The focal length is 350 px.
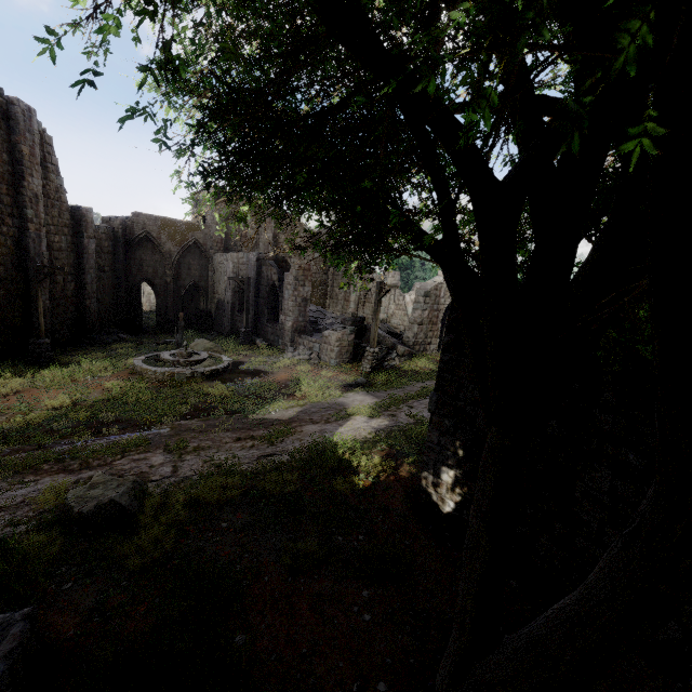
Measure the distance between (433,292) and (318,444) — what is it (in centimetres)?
1669

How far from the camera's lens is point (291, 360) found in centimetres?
1911

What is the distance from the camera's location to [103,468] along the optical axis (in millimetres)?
8180

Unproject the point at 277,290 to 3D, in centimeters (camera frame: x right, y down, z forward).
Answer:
(-500, -406, 2520)

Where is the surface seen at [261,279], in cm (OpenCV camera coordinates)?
(-632, -495, 2577)

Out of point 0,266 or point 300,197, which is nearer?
point 300,197

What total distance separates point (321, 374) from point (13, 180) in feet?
58.4

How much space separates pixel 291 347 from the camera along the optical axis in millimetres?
21297

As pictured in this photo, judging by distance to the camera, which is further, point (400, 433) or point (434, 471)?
point (400, 433)

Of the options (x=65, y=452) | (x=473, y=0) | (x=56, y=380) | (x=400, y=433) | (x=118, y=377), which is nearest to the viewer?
(x=473, y=0)

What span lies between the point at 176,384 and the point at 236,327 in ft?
52.7

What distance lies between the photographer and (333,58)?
6.58 feet

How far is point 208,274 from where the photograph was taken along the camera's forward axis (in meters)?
33.3

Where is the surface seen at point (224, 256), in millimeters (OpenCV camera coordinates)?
(-10838, -7948, 30828)

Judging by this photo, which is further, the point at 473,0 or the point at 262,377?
the point at 262,377

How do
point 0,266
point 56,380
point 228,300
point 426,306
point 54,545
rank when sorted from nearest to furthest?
1. point 54,545
2. point 56,380
3. point 0,266
4. point 426,306
5. point 228,300

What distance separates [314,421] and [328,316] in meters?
23.2

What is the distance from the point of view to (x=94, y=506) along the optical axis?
6.54 metres

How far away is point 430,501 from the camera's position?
24.7ft

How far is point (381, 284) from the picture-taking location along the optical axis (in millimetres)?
17891

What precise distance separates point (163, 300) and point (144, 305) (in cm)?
2347

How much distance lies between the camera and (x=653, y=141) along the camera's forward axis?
159cm

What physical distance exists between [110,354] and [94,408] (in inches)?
396
